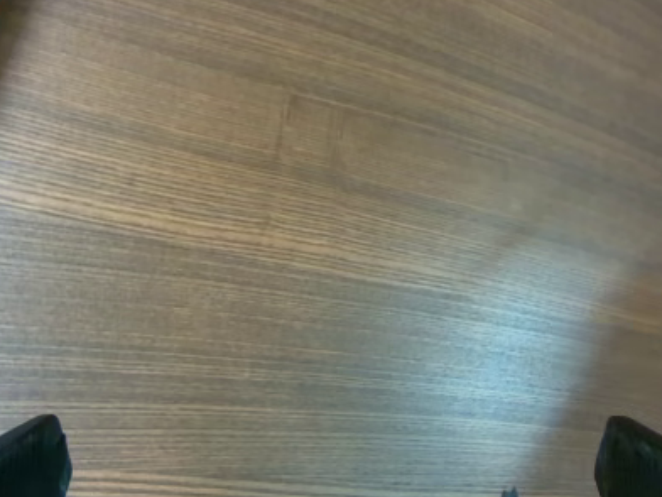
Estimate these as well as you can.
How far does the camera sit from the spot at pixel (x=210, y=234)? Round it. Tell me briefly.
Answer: The spot at pixel (x=210, y=234) lies at roughly 12 in from the camera.
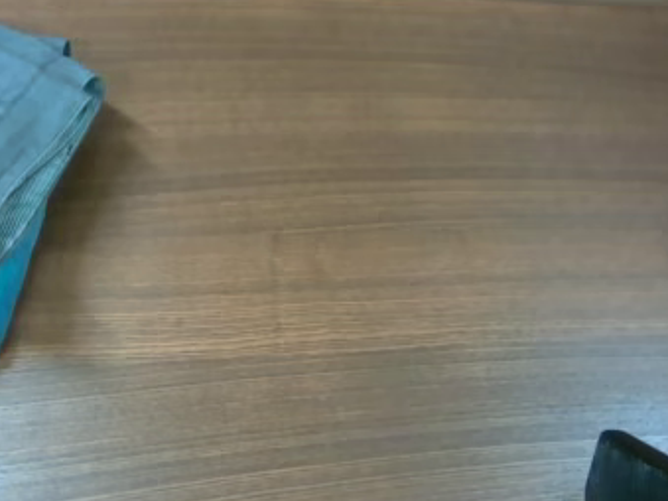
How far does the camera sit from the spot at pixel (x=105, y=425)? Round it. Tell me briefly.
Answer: The spot at pixel (x=105, y=425) lies at roughly 17 in from the camera.
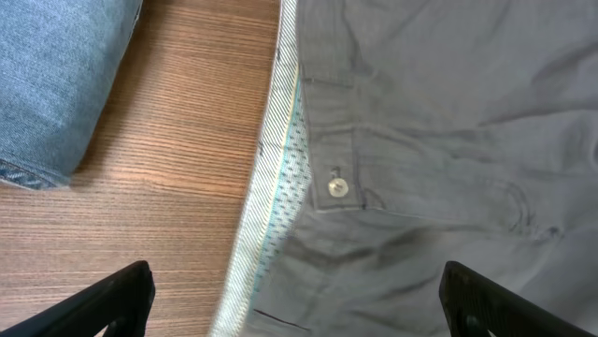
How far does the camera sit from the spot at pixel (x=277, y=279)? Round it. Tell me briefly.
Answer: The spot at pixel (x=277, y=279) lies at roughly 9 in from the camera.
